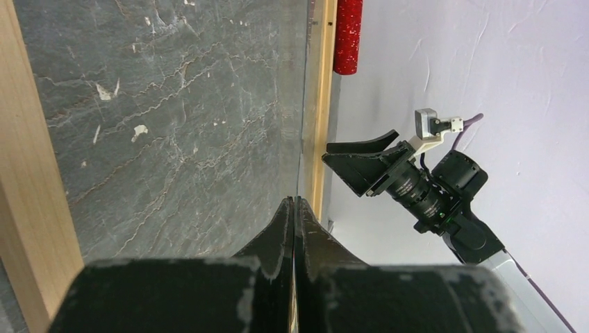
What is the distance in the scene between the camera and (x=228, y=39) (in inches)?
8.14

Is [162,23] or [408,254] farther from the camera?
[408,254]

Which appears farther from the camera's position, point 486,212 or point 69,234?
point 486,212

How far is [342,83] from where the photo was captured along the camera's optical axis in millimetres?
642

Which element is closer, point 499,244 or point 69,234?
point 69,234

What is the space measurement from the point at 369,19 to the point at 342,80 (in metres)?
0.126

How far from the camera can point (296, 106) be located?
1.195 ft

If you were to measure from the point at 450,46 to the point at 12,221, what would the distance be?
2.105 ft

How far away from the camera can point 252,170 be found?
0.901 ft

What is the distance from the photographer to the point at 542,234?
621mm

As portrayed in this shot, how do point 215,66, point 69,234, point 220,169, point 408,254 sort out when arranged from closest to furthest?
point 69,234 → point 215,66 → point 220,169 → point 408,254

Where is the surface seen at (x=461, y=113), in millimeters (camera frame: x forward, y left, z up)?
(590, -320, 108)

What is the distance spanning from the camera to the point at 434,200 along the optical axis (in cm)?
45.3

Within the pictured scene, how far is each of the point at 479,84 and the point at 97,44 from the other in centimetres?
62.1

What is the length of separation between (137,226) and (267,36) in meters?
0.189

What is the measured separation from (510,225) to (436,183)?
311mm

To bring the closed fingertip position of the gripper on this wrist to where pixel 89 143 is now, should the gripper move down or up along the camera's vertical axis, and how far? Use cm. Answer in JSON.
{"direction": "up", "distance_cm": 2.8}

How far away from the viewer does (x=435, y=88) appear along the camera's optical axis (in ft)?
1.933

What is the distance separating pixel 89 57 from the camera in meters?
0.117

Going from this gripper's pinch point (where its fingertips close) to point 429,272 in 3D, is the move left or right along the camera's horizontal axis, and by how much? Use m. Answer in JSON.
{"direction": "right", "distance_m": 0.016}

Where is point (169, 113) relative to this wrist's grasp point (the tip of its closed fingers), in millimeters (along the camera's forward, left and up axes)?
(14, 69, 48)

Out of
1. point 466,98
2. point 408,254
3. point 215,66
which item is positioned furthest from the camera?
point 408,254

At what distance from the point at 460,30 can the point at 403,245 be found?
48.9 cm

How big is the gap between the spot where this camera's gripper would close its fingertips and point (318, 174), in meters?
0.349

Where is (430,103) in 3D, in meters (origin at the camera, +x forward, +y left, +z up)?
(0.602, -0.263, 0.129)

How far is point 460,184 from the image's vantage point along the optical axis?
1.488ft

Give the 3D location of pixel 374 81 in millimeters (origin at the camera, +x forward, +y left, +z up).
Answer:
(621, -155, 179)
